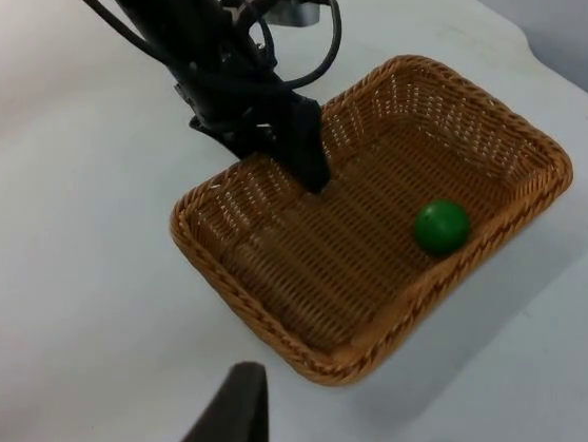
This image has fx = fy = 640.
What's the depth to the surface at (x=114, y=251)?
about 54.3 centimetres
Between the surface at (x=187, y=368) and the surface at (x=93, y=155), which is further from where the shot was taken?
the surface at (x=93, y=155)
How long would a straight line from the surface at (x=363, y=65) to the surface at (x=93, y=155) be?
about 29.1 centimetres
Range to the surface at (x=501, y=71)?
about 68.3 centimetres
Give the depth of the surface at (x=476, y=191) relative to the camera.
about 57.4 centimetres
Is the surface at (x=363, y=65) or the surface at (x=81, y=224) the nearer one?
the surface at (x=81, y=224)
